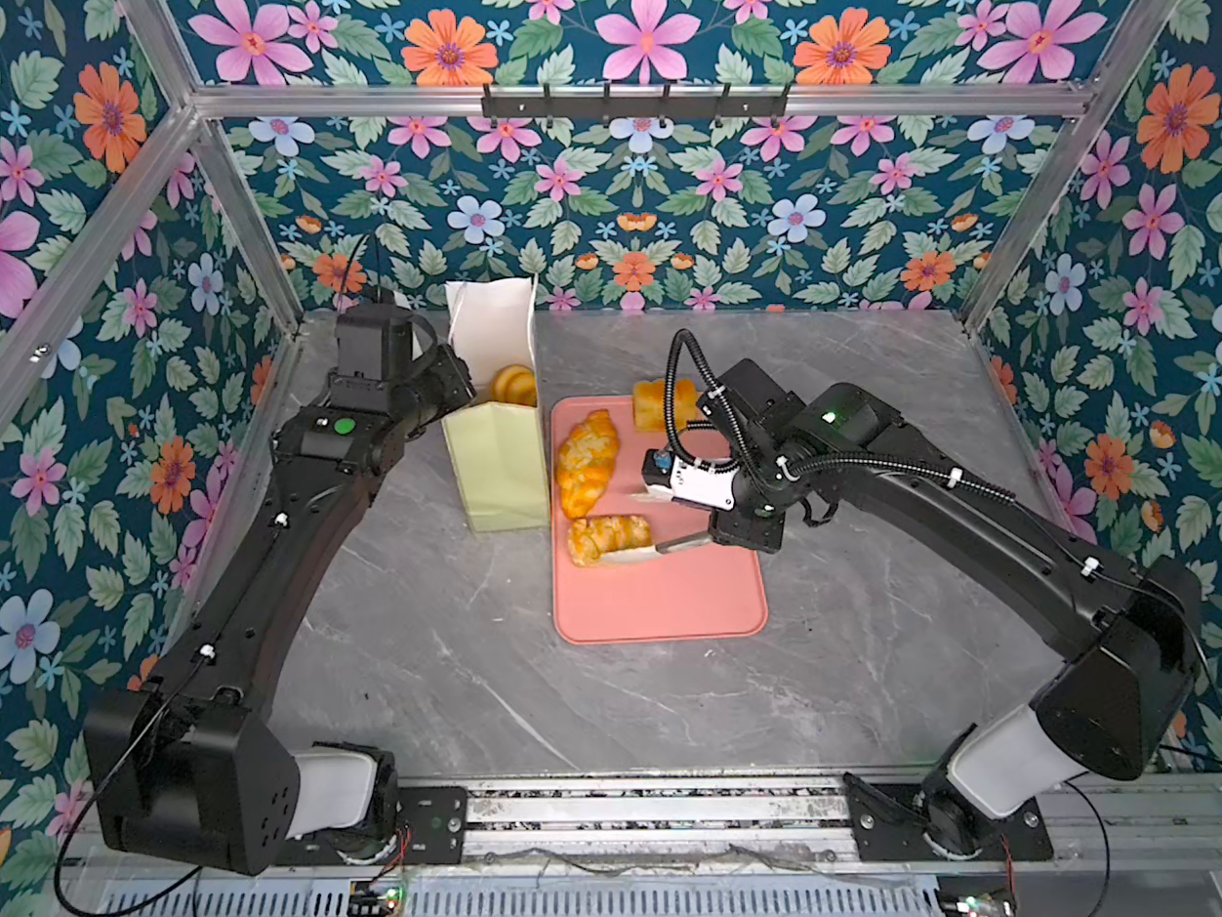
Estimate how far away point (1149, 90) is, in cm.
88.0
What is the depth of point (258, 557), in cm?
47.6
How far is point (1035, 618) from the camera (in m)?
0.47
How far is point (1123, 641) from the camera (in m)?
0.42
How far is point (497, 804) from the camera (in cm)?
77.7
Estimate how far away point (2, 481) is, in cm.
68.9
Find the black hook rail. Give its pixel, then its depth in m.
(548, 105), 0.934 m
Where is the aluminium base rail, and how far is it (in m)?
(1178, 854), 0.744 m
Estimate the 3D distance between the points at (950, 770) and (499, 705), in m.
0.48
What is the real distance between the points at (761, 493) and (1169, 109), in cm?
70.9
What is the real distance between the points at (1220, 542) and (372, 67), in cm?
115.3
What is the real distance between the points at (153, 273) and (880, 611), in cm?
102.6
